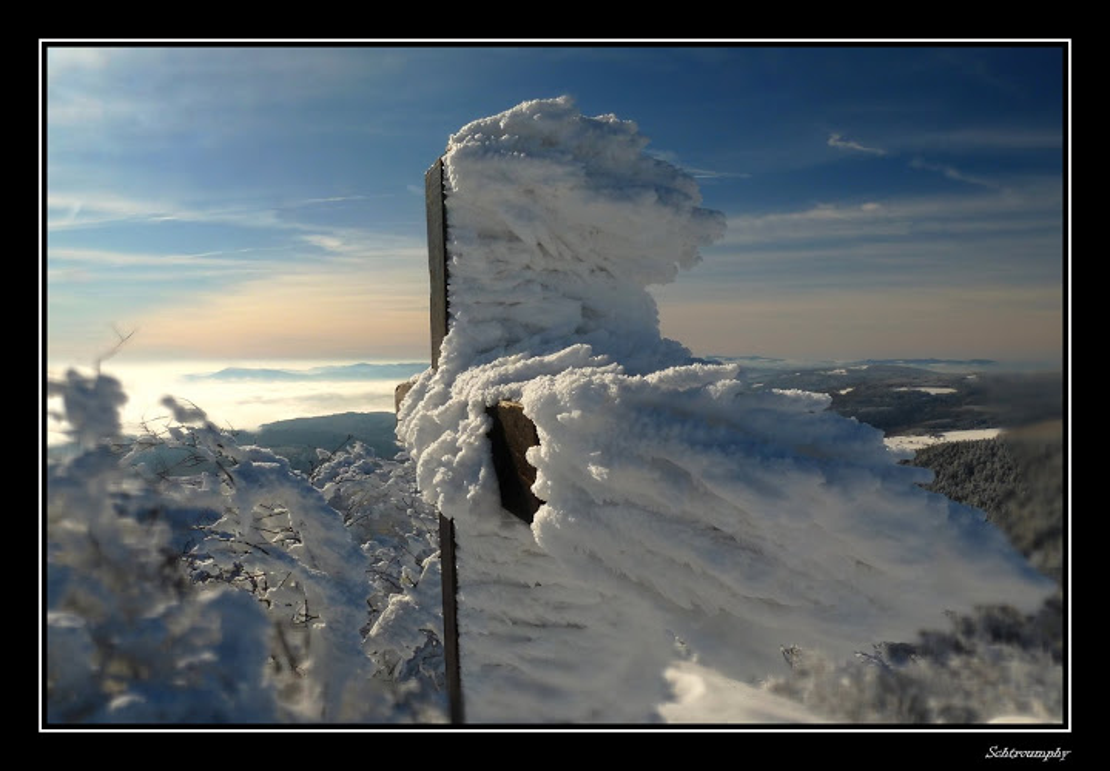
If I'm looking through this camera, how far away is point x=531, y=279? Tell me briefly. Maybe 1.56 m.
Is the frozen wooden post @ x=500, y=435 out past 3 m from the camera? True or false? False.
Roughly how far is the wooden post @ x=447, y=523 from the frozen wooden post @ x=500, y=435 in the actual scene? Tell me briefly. approx 0.37 m
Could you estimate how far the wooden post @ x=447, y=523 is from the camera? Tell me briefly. 1.63 m, roughly.
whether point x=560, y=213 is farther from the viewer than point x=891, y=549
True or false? True.
